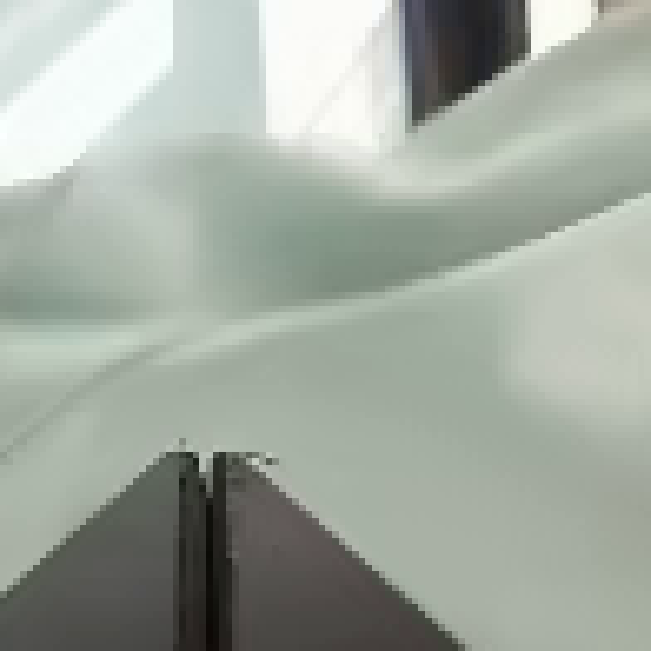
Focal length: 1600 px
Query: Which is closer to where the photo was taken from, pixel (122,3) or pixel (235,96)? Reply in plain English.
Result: Pixel (122,3), by the look of it.
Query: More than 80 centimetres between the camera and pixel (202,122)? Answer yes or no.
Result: No.
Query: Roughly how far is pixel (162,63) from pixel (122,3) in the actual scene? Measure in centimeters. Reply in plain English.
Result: About 3.9 centimetres apart.
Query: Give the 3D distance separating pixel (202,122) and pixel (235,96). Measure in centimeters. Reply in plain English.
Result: The distance is about 3.8 centimetres.
